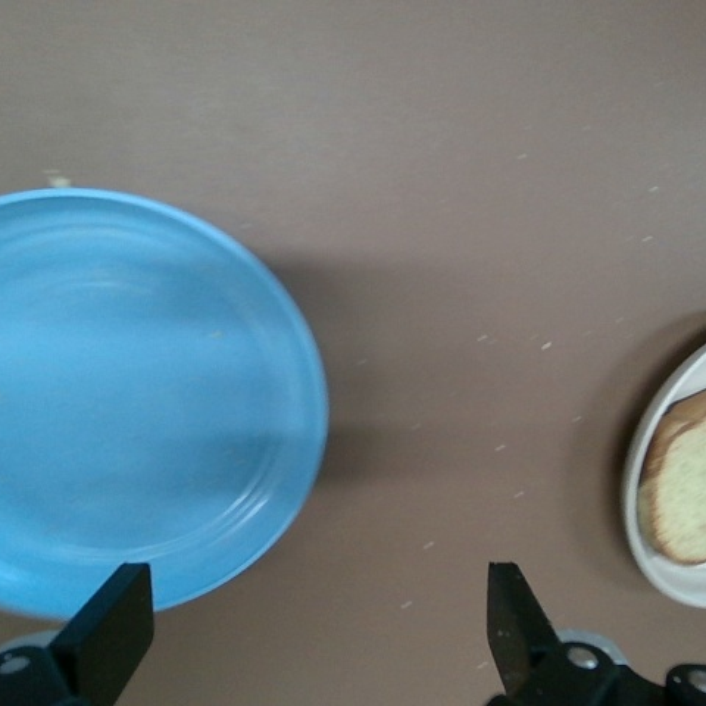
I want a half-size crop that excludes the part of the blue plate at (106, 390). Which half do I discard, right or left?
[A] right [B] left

[B] left

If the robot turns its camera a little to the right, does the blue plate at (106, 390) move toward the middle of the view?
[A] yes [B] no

[B] no

